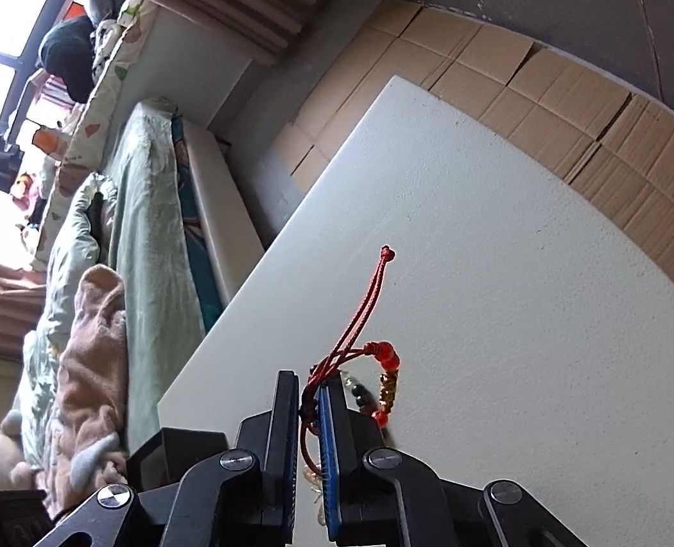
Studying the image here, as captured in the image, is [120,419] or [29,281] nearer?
[120,419]

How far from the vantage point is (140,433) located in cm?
44.6

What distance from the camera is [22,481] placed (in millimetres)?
999

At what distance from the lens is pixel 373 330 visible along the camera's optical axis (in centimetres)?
23.0

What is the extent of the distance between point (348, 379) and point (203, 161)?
1.145 meters

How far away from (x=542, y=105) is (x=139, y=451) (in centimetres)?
81.6

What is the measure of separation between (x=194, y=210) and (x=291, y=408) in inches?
37.67

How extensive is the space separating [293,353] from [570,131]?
2.047 ft

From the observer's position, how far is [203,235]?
88.5cm

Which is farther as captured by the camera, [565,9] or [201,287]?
[201,287]

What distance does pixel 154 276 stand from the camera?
62.9 cm

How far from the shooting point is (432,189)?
22.3 cm

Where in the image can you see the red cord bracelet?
(378, 354)

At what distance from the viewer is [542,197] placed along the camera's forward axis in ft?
0.556

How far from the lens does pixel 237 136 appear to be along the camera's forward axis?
5.187ft

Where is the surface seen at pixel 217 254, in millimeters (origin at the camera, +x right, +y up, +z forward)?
(-256, 42, 823)

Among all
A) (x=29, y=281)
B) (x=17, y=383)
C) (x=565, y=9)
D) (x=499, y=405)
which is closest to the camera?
(x=499, y=405)

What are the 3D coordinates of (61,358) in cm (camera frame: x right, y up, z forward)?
(-48.5, -15.1, 56.7)
